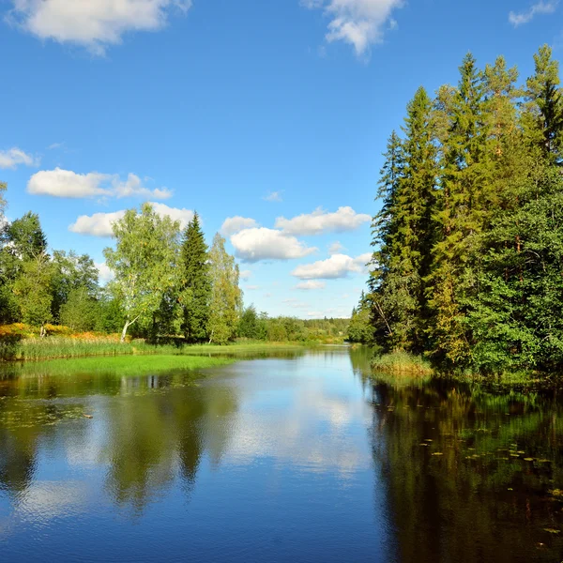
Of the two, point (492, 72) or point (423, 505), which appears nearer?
point (423, 505)

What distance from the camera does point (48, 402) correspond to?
19.5 metres

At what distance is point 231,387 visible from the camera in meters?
26.1

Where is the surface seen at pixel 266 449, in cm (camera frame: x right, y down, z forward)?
(-46, 499, 1287)

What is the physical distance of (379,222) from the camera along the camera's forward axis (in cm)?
4269

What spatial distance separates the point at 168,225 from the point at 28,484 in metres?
53.0

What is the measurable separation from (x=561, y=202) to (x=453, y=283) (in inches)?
370

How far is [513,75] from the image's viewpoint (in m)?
37.3

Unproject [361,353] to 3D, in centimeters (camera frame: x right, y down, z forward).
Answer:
(1306, 1168, 7069)

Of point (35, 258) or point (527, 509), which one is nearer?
point (527, 509)

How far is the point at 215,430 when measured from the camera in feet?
49.5

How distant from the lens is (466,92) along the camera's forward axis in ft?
101

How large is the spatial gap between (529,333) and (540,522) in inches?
607

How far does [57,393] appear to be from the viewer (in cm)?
2191

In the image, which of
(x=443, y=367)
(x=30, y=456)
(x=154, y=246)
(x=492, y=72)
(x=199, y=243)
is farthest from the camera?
(x=199, y=243)

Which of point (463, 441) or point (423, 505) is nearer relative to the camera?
point (423, 505)

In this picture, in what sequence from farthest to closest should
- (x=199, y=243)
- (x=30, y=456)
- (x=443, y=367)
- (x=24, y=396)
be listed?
(x=199, y=243) > (x=443, y=367) > (x=24, y=396) > (x=30, y=456)

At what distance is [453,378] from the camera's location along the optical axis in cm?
2888

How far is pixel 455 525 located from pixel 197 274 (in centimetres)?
5840

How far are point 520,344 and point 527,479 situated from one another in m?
14.2

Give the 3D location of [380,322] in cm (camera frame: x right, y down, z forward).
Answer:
(887, 366, 3891)

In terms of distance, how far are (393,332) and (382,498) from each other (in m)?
29.0

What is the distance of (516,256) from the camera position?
2288 cm
